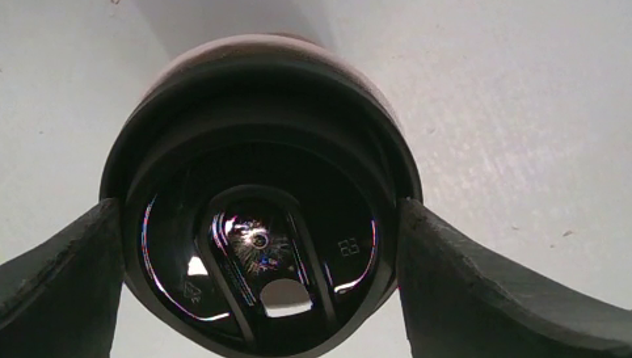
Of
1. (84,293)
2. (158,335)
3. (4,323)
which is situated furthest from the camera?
(158,335)

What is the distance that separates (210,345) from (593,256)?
0.209 meters

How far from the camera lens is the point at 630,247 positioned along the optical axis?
0.286 meters

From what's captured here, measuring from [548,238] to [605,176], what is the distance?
0.126 ft

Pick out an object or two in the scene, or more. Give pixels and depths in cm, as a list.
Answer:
- black lid [260,143]: 13.5 cm

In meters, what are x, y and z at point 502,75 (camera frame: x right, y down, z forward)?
(0.081, -0.046, 0.251)

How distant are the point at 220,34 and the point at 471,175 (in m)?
0.132

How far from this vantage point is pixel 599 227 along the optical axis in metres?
0.281

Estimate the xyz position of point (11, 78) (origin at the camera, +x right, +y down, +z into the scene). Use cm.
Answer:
(-14.2, -4.7, 24.8)

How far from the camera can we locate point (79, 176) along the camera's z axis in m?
0.267

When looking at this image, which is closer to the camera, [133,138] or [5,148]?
[133,138]

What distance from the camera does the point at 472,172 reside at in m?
0.269

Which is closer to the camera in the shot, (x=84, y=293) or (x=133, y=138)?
(x=84, y=293)

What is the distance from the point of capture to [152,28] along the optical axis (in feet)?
0.788

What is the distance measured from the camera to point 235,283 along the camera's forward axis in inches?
5.87

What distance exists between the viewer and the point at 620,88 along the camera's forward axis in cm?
25.4

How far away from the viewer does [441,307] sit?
114 mm

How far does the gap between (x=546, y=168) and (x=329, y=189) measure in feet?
0.534
